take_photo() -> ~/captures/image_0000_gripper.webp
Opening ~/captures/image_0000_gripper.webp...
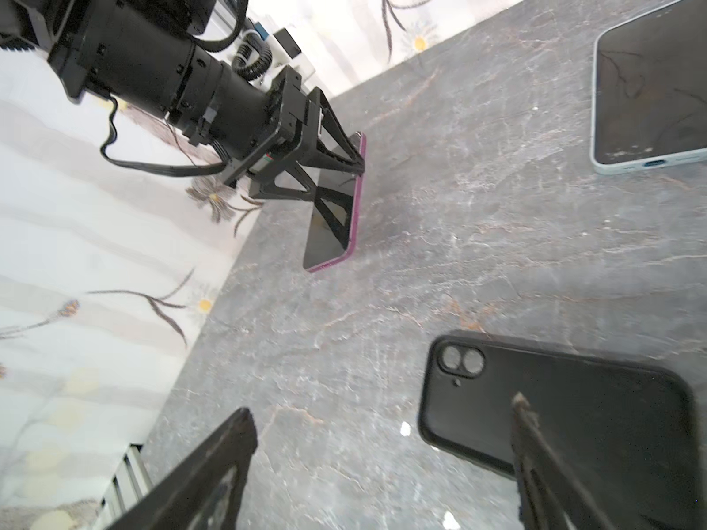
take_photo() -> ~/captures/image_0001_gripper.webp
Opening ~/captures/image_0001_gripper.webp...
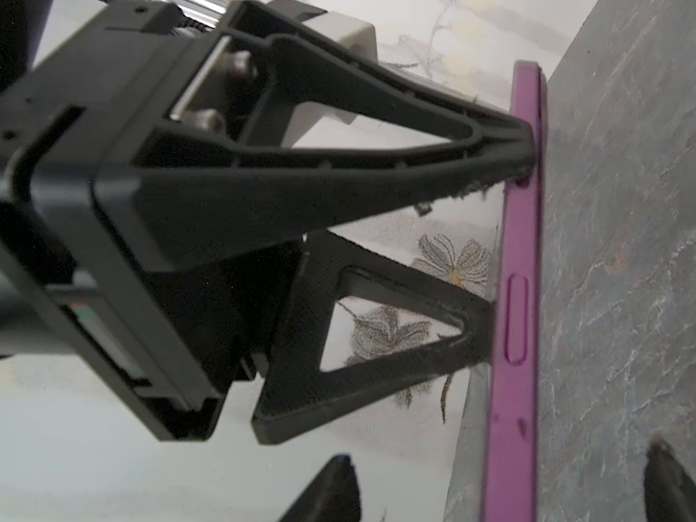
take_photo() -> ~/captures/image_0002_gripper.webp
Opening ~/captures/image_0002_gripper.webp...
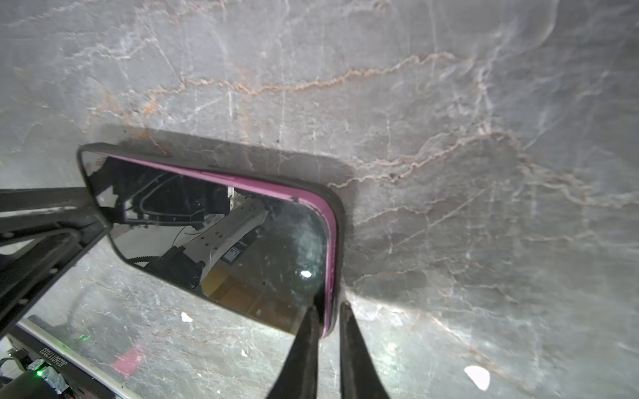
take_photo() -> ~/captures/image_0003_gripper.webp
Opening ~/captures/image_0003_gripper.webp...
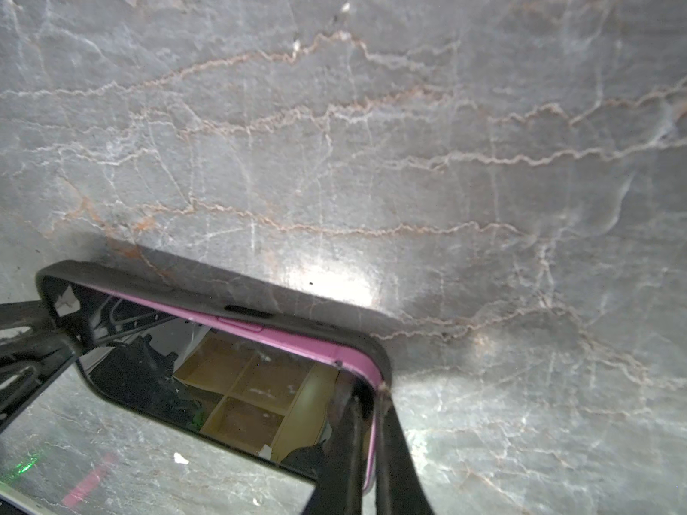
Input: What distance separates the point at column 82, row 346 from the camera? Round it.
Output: 14 cm
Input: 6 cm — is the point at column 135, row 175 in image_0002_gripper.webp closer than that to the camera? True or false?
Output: false
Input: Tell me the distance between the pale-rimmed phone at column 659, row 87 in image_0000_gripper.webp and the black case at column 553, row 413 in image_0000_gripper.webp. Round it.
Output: 24 cm
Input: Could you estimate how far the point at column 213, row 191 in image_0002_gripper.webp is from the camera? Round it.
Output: 10 cm
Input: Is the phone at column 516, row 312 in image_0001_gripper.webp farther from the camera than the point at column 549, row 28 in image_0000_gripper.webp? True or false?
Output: false
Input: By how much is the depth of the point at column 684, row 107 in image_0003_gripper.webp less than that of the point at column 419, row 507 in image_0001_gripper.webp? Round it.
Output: 45 cm
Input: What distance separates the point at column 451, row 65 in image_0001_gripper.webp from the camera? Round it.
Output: 58 cm
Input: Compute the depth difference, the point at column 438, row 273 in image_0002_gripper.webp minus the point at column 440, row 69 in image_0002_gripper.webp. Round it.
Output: 2 cm
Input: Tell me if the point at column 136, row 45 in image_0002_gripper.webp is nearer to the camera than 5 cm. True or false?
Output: false
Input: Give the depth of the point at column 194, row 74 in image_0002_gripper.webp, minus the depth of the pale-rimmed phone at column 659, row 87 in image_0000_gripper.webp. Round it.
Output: -10 cm
